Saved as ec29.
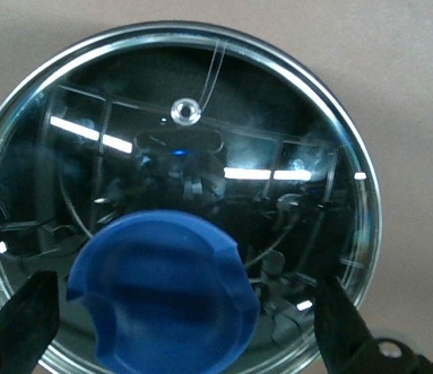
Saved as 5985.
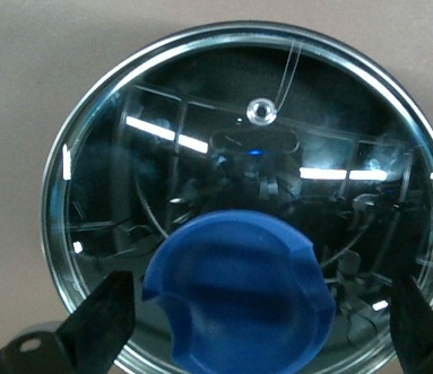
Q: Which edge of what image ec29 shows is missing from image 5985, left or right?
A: right
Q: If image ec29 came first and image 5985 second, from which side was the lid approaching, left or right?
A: left
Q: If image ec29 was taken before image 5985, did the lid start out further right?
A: no
